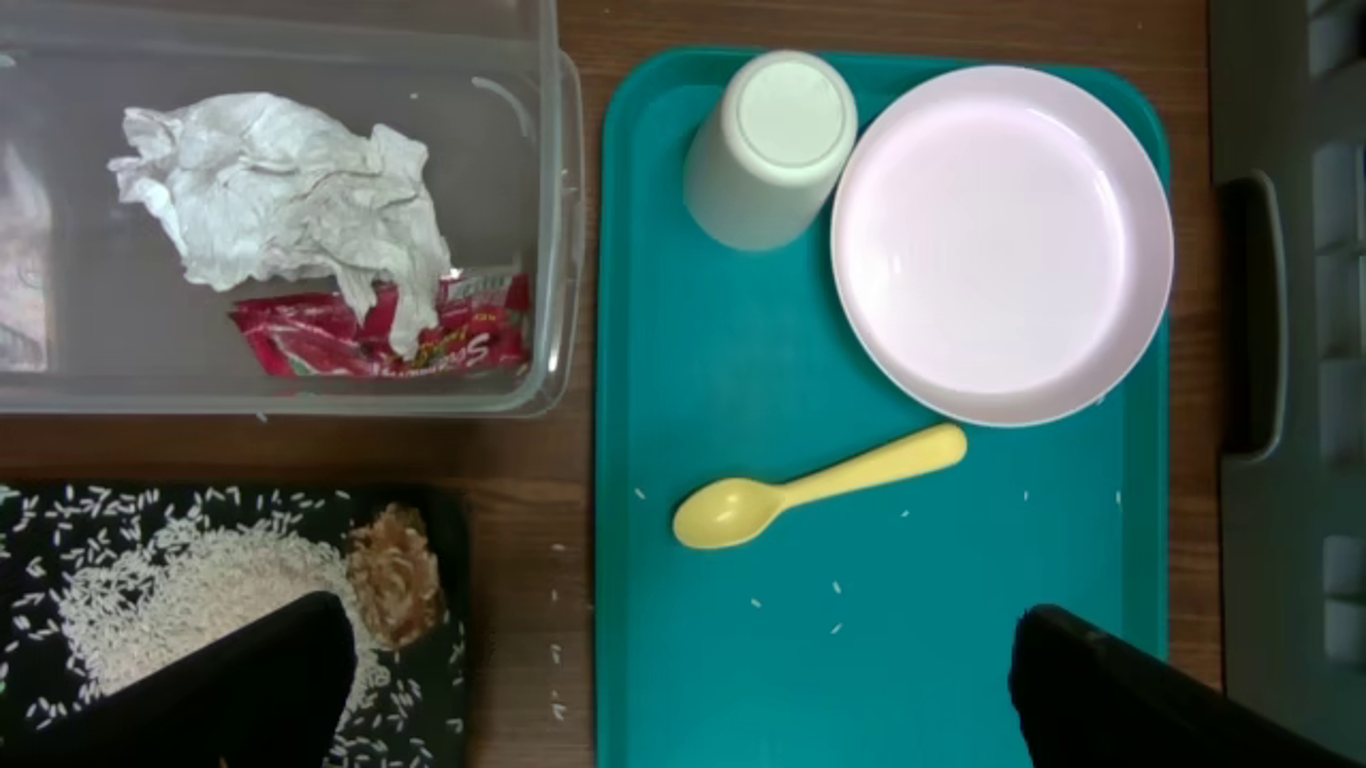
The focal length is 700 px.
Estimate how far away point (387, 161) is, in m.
0.319
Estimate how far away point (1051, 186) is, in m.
0.377
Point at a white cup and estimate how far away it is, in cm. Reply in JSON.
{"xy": [775, 137], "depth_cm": 27.9}
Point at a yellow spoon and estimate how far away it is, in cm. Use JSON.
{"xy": [728, 513], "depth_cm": 35.0}
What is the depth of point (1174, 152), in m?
0.391
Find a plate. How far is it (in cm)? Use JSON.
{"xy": [1004, 246], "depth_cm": 37.5}
